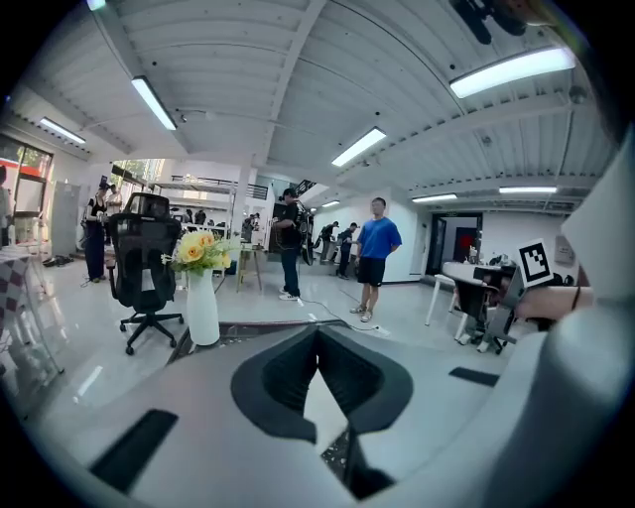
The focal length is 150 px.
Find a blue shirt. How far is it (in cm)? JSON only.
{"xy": [380, 235], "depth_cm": 182.2}
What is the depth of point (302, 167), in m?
3.60
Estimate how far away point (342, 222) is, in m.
5.35
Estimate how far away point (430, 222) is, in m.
4.38
